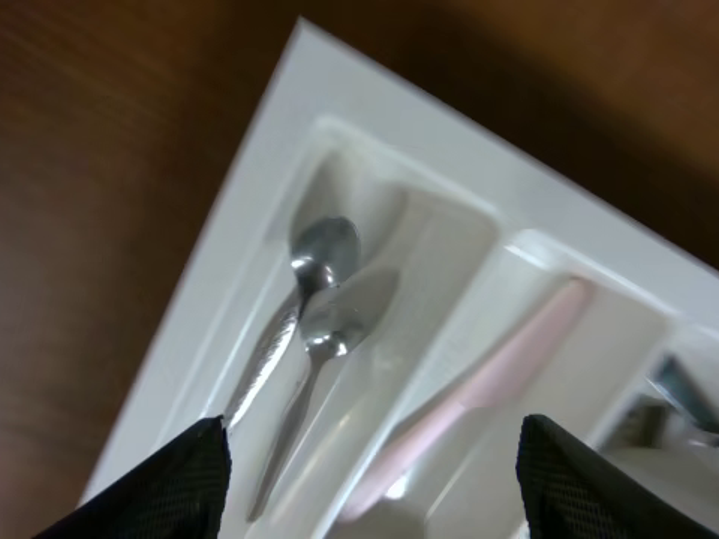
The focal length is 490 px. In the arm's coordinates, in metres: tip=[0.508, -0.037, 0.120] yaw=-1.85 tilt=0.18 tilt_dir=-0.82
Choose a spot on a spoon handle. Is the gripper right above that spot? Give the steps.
Spoon handle: at (297, 406)
Where the gripper would land: (349, 269)
Offset right in the image ≈ -0.025 m
Offset up in the image ≈ -0.073 m
Image right, in the arm's axes = (cos(yaw), sin(yaw)) = (cos(-1.85), sin(-1.85)) = (-0.276, -0.961)
Image up, in the arm's axes = (-sin(yaw), cos(yaw)) = (0.961, -0.276)
Move = offset right × image right + offset up × image up = -0.025 × (-0.276, -0.961) + (-0.073) × (0.961, -0.276) = (-0.063, 0.044) m
New position = tip + move = (0.508, -0.037) + (-0.063, 0.044) = (0.445, 0.007) m
Distance to move = √((-0.063)² + 0.044²) = 0.077 m
Lined up (within 0.02 m)? 0.077 ≥ 0.02, so no
